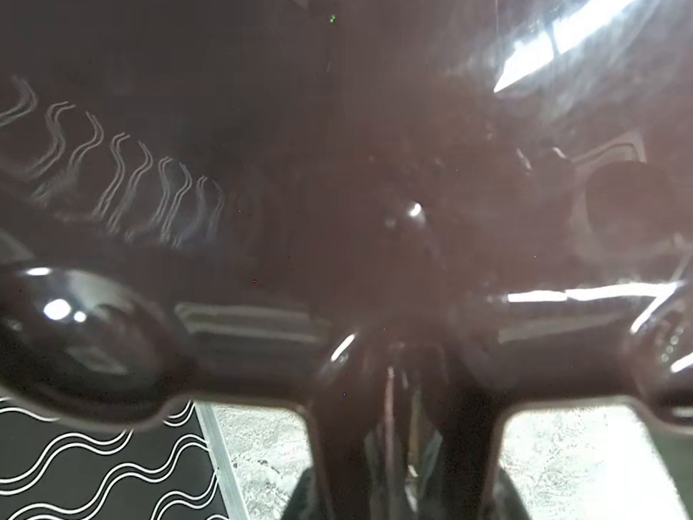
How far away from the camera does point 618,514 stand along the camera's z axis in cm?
33.9

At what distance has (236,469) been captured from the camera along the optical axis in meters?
0.502

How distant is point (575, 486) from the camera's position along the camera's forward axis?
1.160ft

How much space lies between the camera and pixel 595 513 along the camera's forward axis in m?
0.347

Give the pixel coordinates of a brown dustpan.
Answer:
(406, 80)
